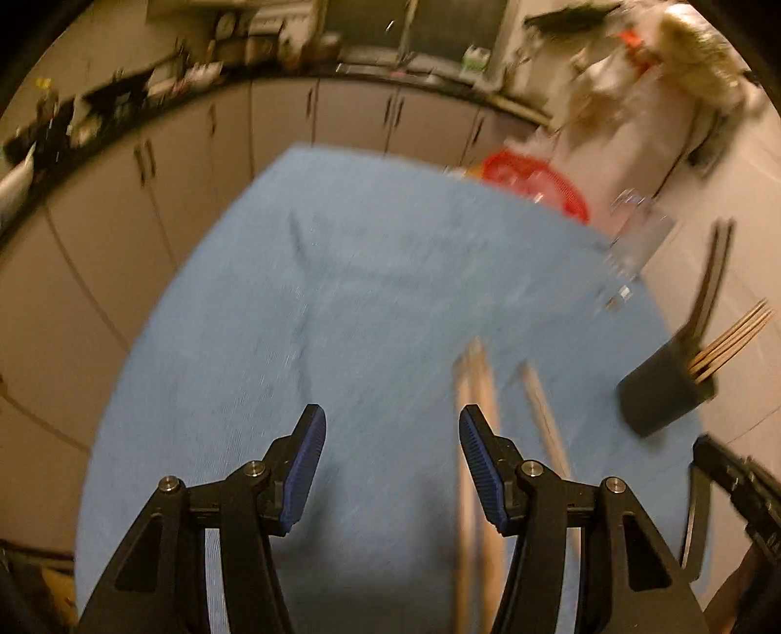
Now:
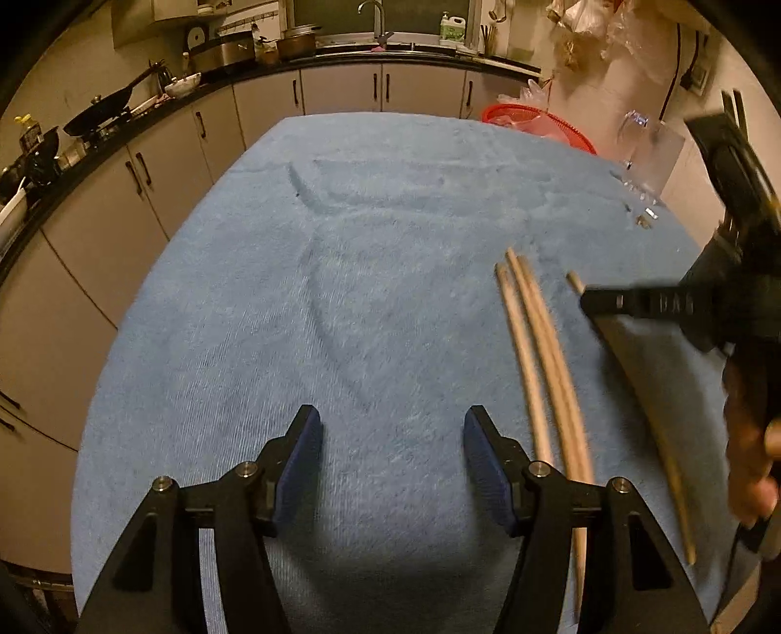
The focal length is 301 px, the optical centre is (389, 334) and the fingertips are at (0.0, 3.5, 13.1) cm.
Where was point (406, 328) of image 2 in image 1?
[374, 411]
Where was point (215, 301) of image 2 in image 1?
[216, 355]
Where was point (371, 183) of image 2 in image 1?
[364, 251]
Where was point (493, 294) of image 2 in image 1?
[449, 384]
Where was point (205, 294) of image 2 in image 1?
[207, 345]
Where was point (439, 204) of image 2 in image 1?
[422, 283]
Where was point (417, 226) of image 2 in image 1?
[399, 306]
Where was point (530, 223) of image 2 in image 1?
[501, 309]
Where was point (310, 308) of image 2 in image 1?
[298, 385]
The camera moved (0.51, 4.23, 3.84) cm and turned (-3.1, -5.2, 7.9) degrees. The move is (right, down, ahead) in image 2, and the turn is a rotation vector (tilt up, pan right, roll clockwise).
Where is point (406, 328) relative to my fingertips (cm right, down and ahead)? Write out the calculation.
In image 1: (374, 411)
Lens distortion: small
Corrected for the turn = (374, 411) rotated by (3.1, 5.2, -7.9) degrees = (411, 393)
Parallax in y = 393 - 328 = 65 px
Pixels from centre = 393 - 334 = 59 px
Depth = (focal length * move down - pixels from centre * move ahead) / parallax = (301 * 4.23 - 59 * 3.84) / 65 = (1273.23 - 226.56) / 65 = 1046.67 / 65 = 16.1 cm
Right of the camera = (x - centre x) * depth / focal length = (406 - 389) * 16.1 / 301 = 0.9 cm
Down from the camera = (y - centre y) * depth / focal length = (328 - 334) * 16.1 / 301 = -0.3 cm
Offset = (right, down, depth) - fingertips = (0.9, -0.3, 16.1) - (0.0, 3.5, 13.1) = (0.9, -3.8, 3.0) cm
Is that point where the fingertips would close? no
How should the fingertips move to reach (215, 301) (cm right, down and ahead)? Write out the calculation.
In image 1: (216, 355)
Lens distortion: too large to triangulate
Depth by eye ~ 16.7 cm
Right of the camera ~ -11.0 cm
Down from the camera ~ -2.1 cm
Offset = (right, down, depth) - fingertips = (-11.0, -2.1, 16.7) - (0.0, 3.5, 13.1) = (-11.0, -5.6, 3.6) cm
Is that point where the fingertips would close? no
